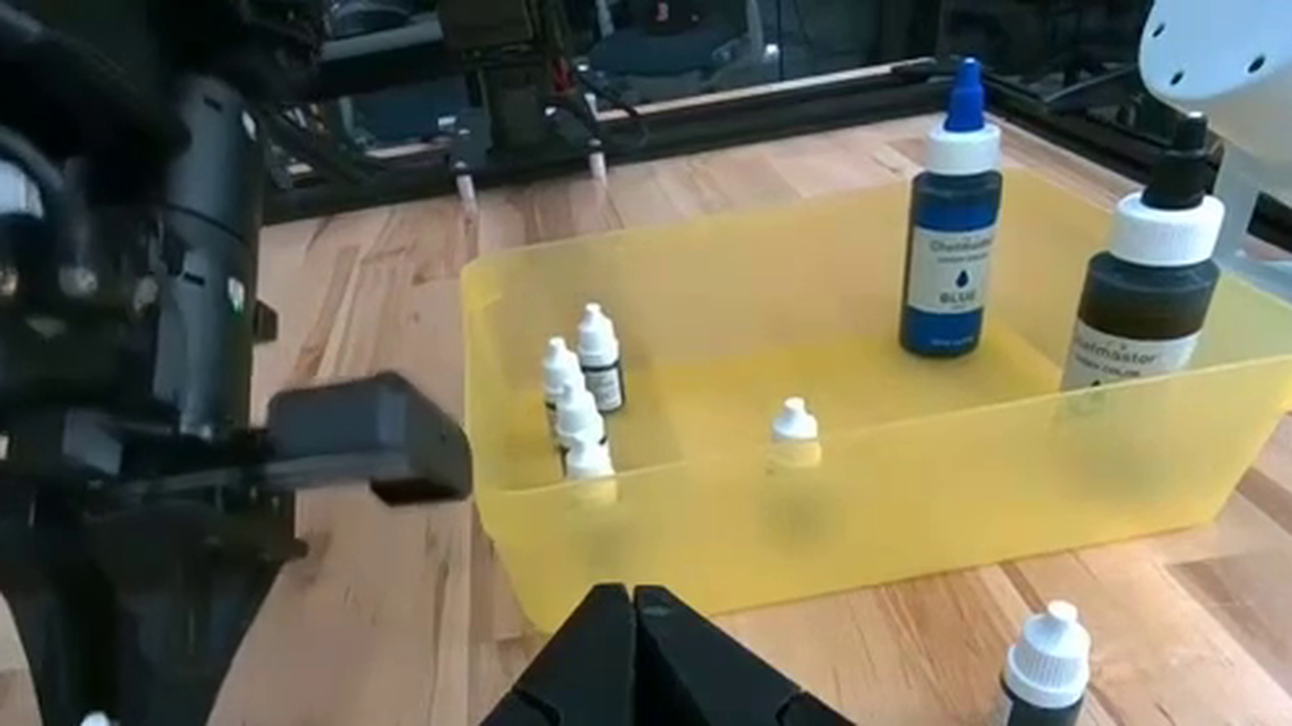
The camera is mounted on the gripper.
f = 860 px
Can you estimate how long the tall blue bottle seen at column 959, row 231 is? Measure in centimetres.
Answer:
about 11.9 cm
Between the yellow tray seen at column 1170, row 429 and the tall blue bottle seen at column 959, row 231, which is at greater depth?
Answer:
the tall blue bottle
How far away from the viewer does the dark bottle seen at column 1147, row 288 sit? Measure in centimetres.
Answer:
about 25.2 cm
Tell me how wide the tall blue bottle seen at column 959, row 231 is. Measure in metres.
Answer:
about 0.035 m
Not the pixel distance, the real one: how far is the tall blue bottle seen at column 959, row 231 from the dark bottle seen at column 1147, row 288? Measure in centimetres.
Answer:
about 10.6 cm
